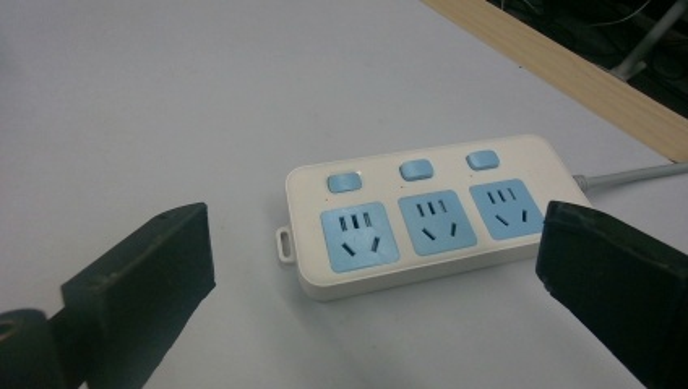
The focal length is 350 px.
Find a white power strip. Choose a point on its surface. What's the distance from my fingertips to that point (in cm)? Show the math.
Where the fingertips would meet: pixel (371, 214), depth ≈ 11.2 cm
White power strip: pixel (425, 214), depth ≈ 18.5 cm
Ahead = object depth - fingertip depth = 18.5 - 11.2 = 7.3 cm
Right of the fingertips ≈ 3.4 cm
Down from the fingertips ≈ 0.4 cm
Total distance = sqrt(ahead^2 + right^2 + down^2) = sqrt(7.3^2 + 3.4^2 + 0.4^2) = 8.1 cm
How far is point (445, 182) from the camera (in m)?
0.20
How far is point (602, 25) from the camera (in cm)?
124.4
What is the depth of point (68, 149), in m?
0.23
